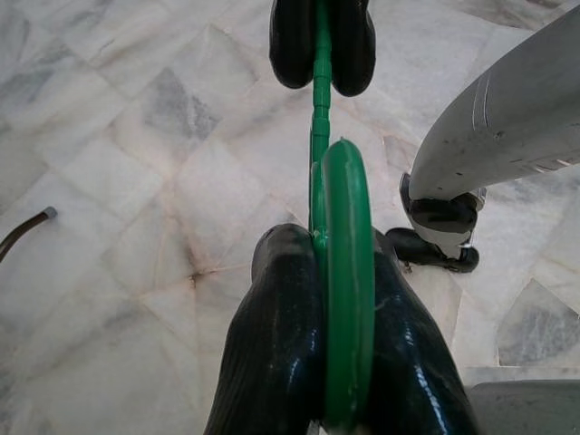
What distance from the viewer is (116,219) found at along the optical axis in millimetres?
887

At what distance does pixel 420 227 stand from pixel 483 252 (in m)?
0.348

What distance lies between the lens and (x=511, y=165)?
0.298m

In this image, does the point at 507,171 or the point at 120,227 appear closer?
the point at 507,171

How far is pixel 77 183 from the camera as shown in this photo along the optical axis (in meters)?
0.928

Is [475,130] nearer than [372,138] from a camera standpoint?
Yes

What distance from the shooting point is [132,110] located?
3.173ft

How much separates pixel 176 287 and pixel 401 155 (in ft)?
1.960

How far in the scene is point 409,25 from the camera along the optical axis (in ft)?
3.170

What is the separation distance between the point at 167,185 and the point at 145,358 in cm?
39.9

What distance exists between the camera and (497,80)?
27.3 centimetres

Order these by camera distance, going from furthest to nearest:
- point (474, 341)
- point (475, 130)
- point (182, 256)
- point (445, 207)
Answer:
point (182, 256) → point (474, 341) → point (445, 207) → point (475, 130)

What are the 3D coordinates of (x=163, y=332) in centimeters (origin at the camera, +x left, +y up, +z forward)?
(28.3, -25.4, 79.7)

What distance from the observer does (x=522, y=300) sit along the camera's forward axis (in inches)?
28.17

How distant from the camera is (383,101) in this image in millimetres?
903

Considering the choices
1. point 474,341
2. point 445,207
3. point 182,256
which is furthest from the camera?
point 182,256

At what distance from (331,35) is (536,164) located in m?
0.246

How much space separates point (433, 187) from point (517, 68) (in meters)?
0.162

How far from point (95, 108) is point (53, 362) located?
25.34 inches

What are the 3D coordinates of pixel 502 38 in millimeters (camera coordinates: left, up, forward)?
(-536, 455, 929)

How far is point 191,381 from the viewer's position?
76.2cm

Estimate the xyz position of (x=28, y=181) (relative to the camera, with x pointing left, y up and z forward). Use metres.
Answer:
(0.691, 0.090, 0.947)

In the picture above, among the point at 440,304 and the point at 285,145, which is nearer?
the point at 440,304
